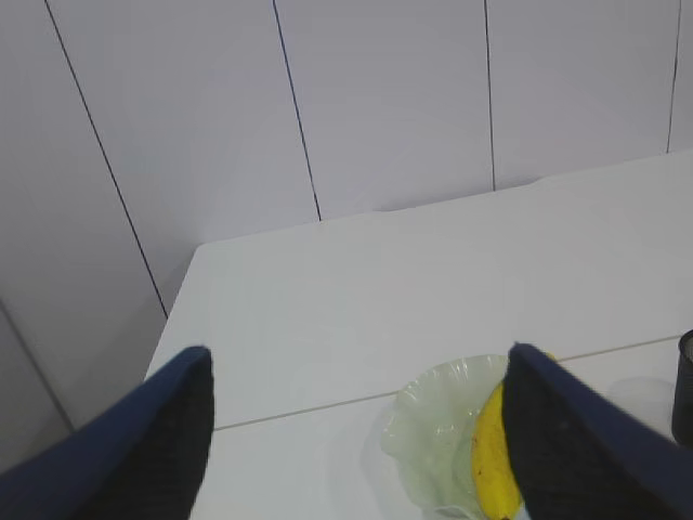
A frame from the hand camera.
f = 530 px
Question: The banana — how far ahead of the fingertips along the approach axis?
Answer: Estimated 24.3 centimetres.

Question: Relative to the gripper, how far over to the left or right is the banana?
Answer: Something like 12.3 centimetres right.

